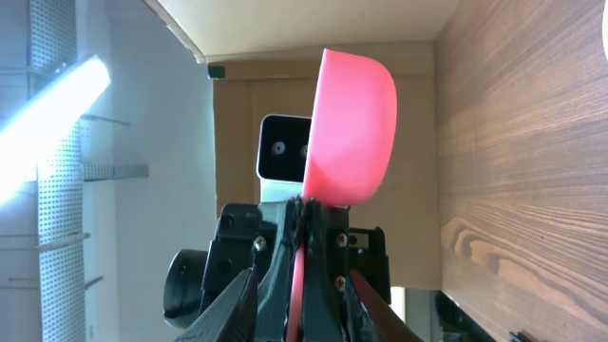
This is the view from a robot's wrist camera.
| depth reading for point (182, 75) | 2.3 m |
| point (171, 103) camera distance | 2.3 m |
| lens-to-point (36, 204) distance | 1.7 m |
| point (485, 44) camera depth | 0.7 m |
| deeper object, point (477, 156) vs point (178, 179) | point (178, 179) |
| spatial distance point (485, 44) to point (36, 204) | 2.2 m |
